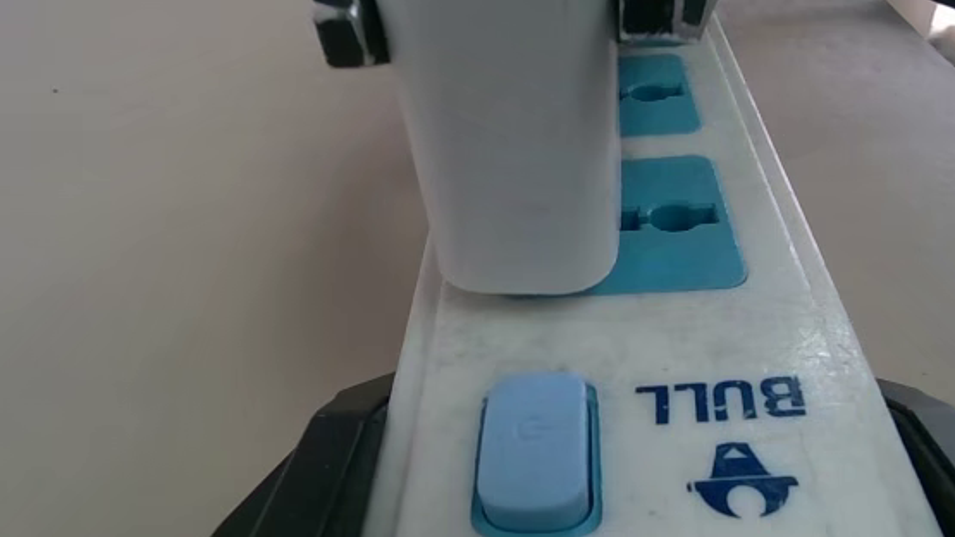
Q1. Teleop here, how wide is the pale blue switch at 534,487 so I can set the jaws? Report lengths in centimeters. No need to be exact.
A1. 1 centimeter

